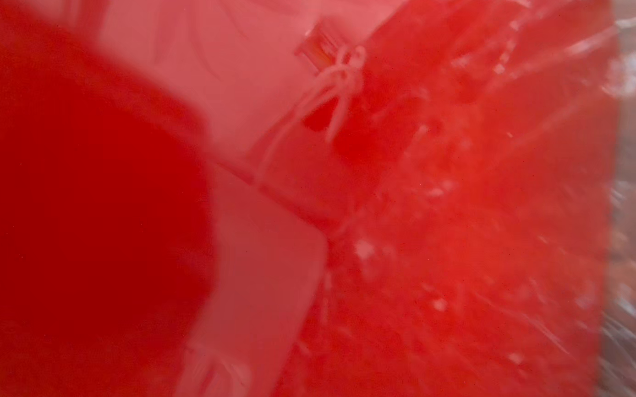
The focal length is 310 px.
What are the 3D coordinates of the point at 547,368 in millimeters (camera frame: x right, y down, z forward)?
(81, 57, 100)

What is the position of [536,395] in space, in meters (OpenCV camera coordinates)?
(0.076, 0.064, 0.099)

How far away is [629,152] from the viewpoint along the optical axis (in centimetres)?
12.0

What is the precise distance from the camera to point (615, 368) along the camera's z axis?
0.294ft

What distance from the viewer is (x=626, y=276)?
0.328ft

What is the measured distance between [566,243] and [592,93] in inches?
3.04

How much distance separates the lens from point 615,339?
3.68 inches

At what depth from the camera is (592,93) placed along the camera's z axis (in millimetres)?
144

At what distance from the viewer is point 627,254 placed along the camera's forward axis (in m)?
0.10

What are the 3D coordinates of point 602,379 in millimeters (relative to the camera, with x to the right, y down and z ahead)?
(93, 55, 90)

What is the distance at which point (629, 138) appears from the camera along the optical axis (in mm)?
123

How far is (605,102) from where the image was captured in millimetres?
137

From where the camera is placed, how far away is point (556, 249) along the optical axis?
118 millimetres
